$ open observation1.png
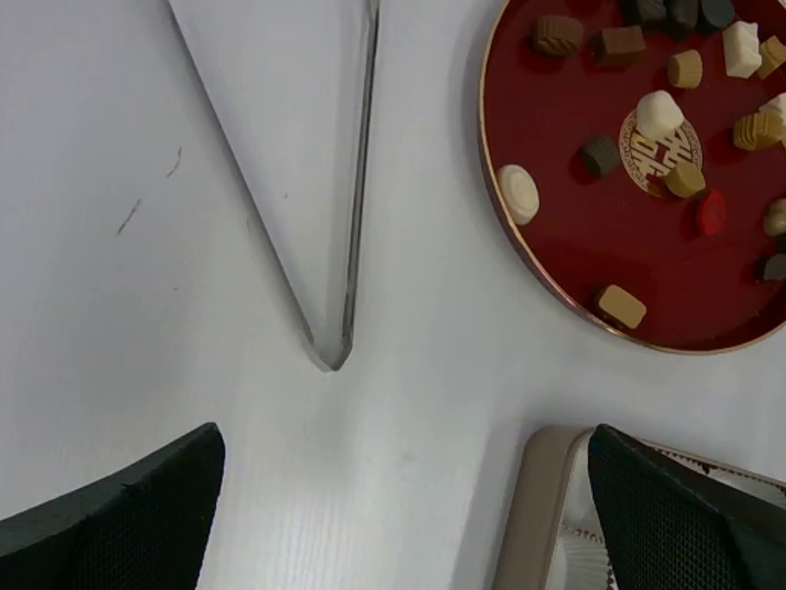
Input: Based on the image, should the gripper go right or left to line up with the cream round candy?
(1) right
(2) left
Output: (1)
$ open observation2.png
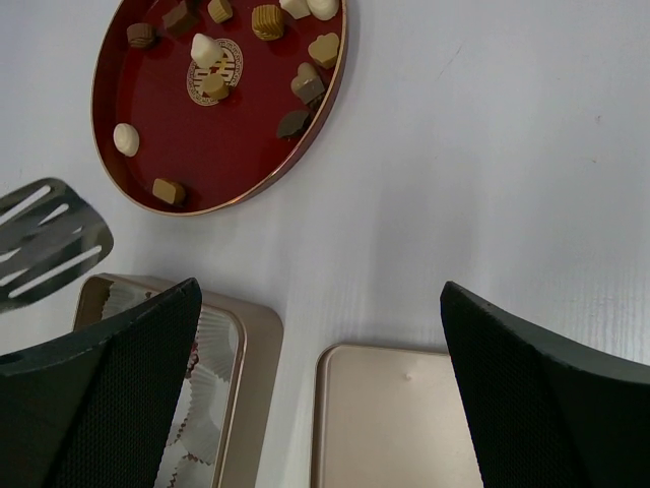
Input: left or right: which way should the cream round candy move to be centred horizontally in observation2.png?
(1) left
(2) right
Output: (2)
